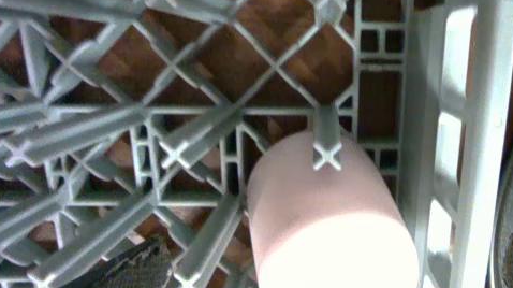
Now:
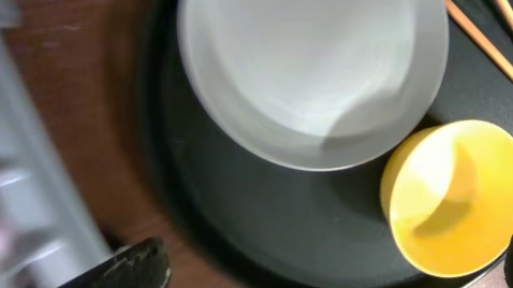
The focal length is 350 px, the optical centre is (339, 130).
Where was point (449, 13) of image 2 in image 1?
out of view
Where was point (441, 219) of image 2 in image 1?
out of view
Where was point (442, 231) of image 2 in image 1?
out of view
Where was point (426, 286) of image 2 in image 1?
out of view
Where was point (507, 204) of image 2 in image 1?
out of view
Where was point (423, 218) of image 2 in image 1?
out of view
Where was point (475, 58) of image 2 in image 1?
out of view
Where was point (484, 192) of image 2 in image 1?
out of view
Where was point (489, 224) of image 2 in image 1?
out of view
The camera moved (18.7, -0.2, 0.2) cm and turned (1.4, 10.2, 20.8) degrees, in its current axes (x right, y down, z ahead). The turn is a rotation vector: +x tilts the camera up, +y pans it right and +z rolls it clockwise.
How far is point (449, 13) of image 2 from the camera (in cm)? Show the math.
Match in image 1: out of view, so can't triangulate
Depth ≈ 28.2 cm
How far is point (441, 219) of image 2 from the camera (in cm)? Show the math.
Match in image 1: out of view, so can't triangulate
Depth ≈ 30.5 cm
